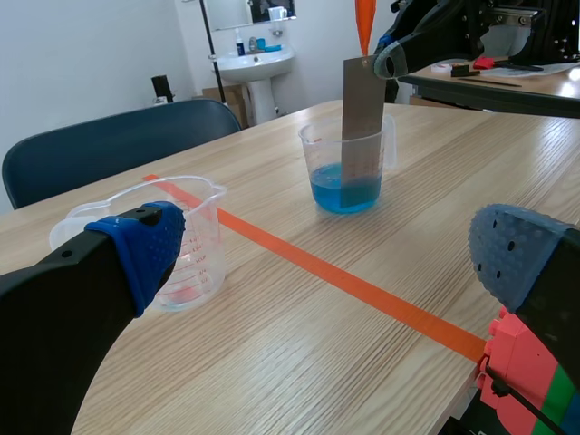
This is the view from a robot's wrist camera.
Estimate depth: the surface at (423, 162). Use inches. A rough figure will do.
Roughly 19 inches.

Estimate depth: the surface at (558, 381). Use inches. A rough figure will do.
Roughly 7 inches.

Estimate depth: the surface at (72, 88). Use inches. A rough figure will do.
Roughly 80 inches.

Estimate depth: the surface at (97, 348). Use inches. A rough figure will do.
Roughly 3 inches.

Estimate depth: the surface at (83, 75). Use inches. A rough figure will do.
Roughly 81 inches.

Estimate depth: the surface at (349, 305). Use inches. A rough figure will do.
Roughly 11 inches.

